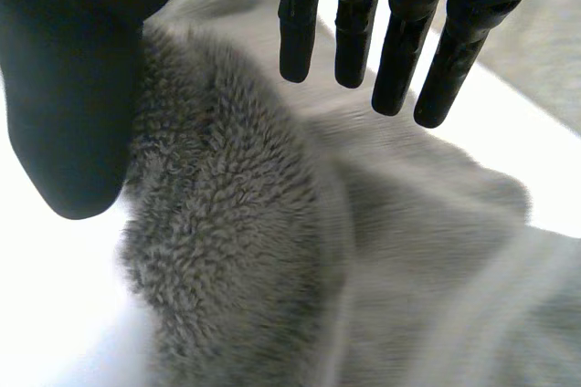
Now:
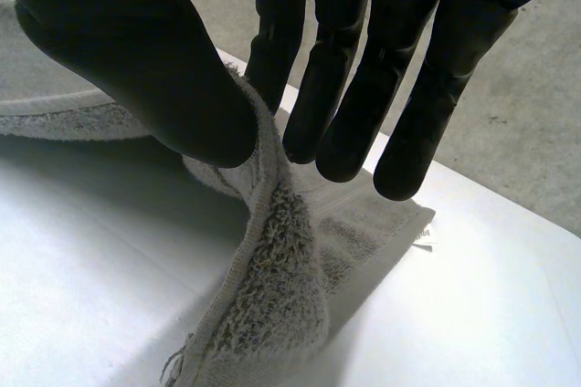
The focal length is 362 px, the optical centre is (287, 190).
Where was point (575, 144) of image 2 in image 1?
out of view
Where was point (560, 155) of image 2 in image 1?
out of view
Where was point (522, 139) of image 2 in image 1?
out of view
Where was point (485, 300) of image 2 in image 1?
out of view
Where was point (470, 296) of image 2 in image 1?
out of view
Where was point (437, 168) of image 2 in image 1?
out of view
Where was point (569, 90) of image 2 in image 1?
out of view
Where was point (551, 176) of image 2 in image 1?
out of view
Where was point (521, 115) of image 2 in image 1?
out of view
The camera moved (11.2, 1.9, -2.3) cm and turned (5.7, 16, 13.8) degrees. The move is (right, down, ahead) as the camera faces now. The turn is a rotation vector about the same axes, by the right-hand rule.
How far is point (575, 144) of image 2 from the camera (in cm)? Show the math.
Match in image 1: out of view, so can't triangulate
Depth ≈ 56.2 cm
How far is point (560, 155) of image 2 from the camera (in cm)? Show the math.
Match in image 1: out of view, so can't triangulate
Depth ≈ 57.5 cm
